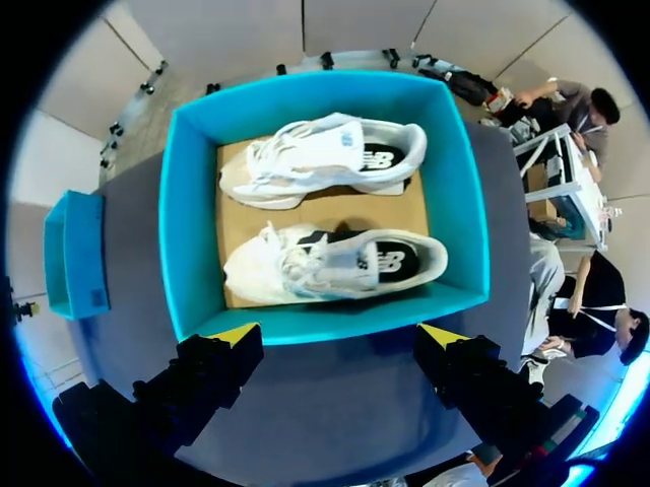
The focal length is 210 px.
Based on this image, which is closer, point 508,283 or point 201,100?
point 201,100

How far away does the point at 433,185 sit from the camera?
0.304 metres

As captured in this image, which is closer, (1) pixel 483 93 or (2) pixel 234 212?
(2) pixel 234 212

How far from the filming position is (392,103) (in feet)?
0.855

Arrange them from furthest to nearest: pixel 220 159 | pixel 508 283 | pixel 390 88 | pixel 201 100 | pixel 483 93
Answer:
pixel 483 93 > pixel 508 283 > pixel 220 159 > pixel 390 88 > pixel 201 100

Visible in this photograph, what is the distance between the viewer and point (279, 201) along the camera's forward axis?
0.964ft

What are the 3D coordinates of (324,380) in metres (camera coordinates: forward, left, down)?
(0.333, 0.026, 0.236)

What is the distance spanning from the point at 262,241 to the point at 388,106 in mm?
269

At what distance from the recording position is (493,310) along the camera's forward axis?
360 mm

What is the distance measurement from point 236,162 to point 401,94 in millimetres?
251

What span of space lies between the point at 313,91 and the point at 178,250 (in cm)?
26.2

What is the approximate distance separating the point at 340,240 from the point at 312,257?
37mm

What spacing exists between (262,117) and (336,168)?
0.163 meters

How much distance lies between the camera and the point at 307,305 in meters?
0.301

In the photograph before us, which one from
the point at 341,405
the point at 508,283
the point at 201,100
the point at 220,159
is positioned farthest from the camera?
the point at 508,283

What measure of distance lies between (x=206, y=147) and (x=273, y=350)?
35.9 cm

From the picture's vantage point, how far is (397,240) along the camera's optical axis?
0.929ft

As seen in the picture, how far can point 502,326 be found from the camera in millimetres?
363

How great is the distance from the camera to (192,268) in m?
0.232

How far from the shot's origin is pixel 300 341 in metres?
0.192

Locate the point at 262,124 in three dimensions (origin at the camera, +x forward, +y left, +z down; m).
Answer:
(0.277, 0.119, -0.196)

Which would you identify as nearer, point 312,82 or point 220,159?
point 312,82

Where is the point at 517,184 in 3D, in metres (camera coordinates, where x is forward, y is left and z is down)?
(0.366, -0.431, -0.159)
